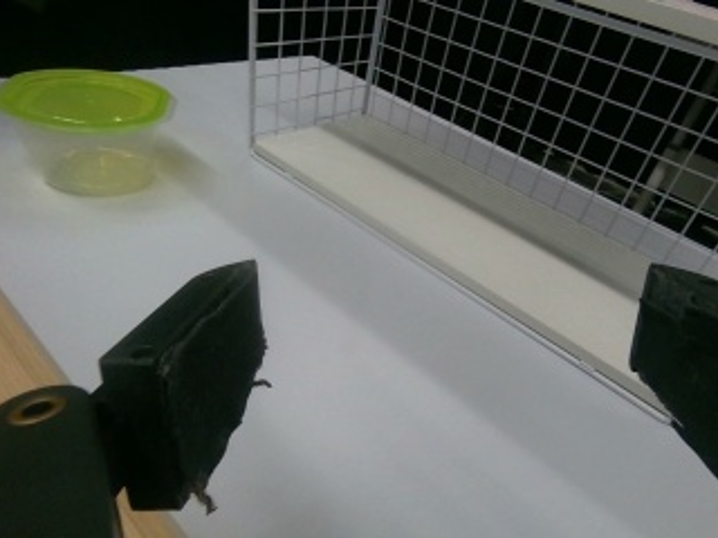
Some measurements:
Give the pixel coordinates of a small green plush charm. No small green plush charm visible.
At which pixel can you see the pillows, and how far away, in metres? No pillows in view.
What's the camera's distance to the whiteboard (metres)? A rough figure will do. Whiteboard not visible.
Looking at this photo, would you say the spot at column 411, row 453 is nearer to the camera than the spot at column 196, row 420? No.
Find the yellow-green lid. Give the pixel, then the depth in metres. column 84, row 126, 0.33 metres
